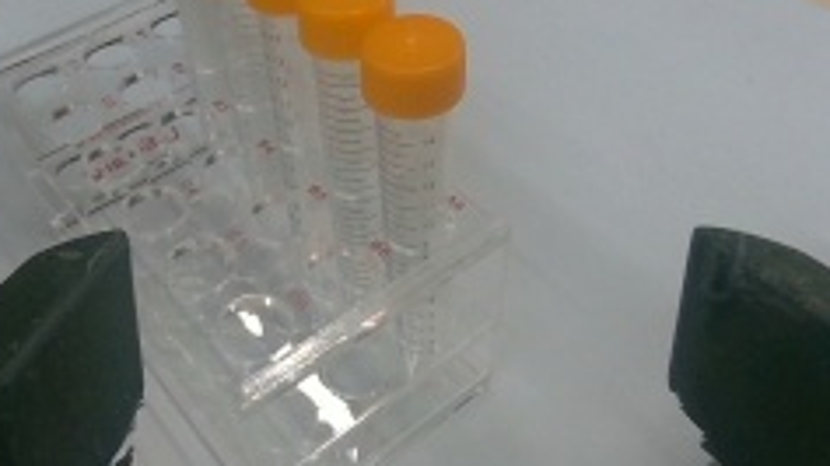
Edge to edge, how wide is the orange cap at (x=411, y=54) (metres)? 0.02 metres
What distance separates the orange cap at (x=411, y=54) from the camera (metres)? It's 0.14 metres away.
